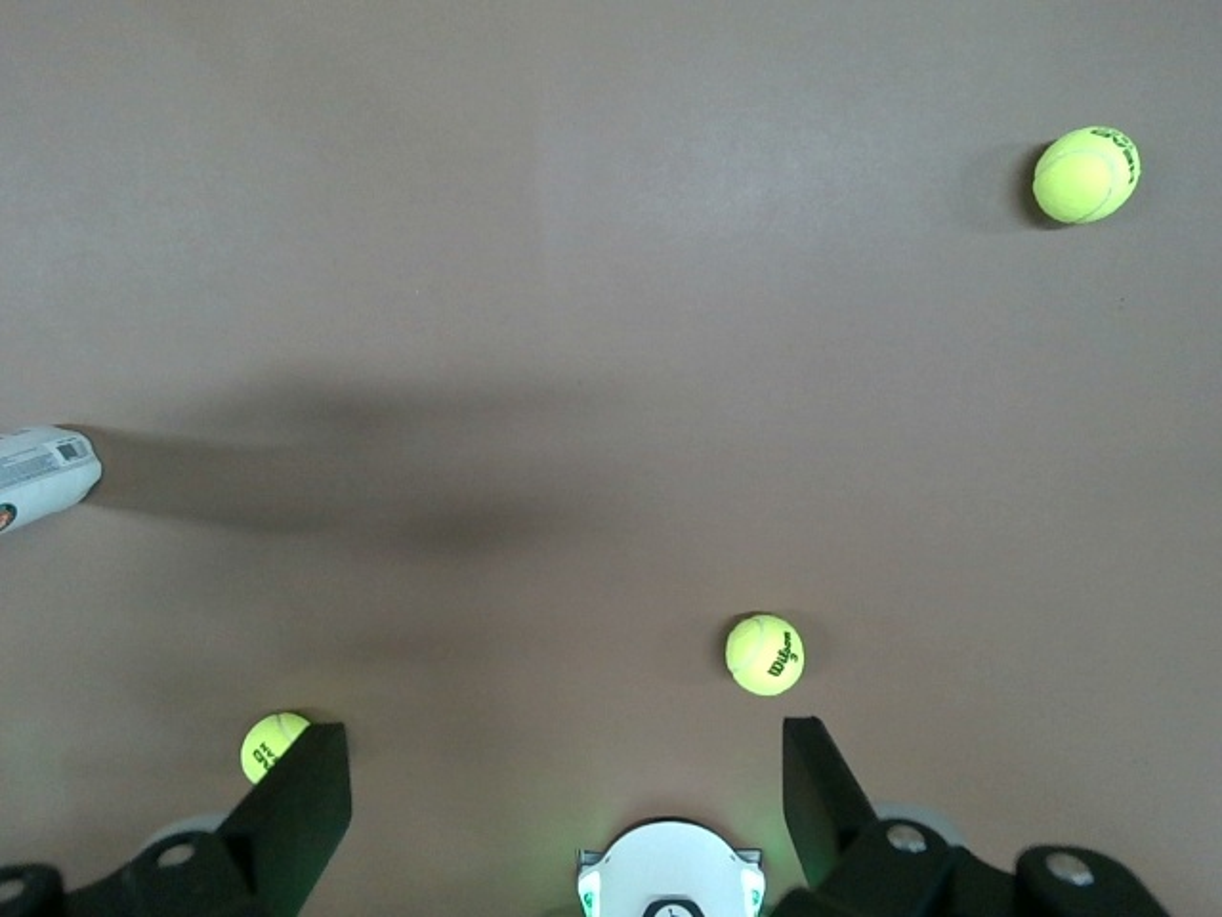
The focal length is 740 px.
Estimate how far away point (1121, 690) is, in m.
0.691
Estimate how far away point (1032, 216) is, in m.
0.585
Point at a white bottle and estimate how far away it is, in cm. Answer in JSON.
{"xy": [48, 463], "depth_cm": 59.5}
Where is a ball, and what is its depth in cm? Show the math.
Position in the image: (1089, 172)
Edges: (1066, 134), (1106, 214)
Size in pixels = √((1106 - 1066)² + (214 - 134)²) = 89 px
Actual size ≈ 6.6 cm
Depth = focal length × actual size / size in pixels = 740 × 6.6 / 89 = 54.9 cm
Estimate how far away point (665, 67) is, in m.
0.564
